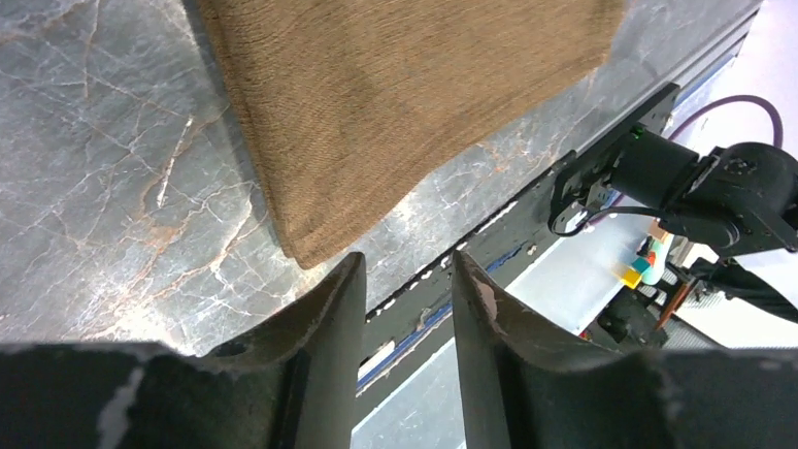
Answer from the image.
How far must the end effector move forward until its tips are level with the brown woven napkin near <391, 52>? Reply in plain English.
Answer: Along where the gripper points, the separation between its tips and the brown woven napkin near <391, 52> is 8 centimeters.
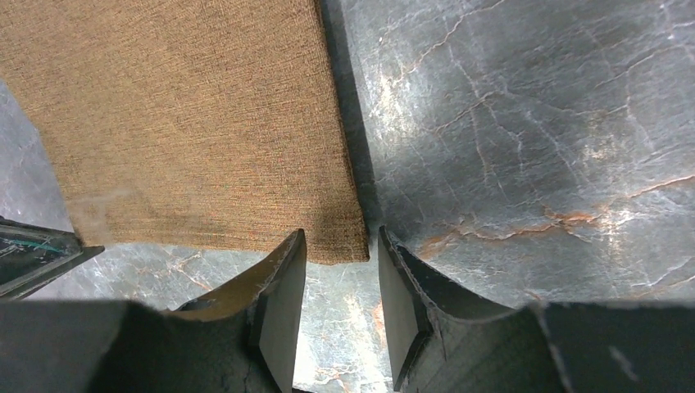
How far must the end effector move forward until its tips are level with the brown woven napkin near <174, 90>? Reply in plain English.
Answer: Along where the gripper points, the separation between its tips and the brown woven napkin near <174, 90> is 7 centimeters.
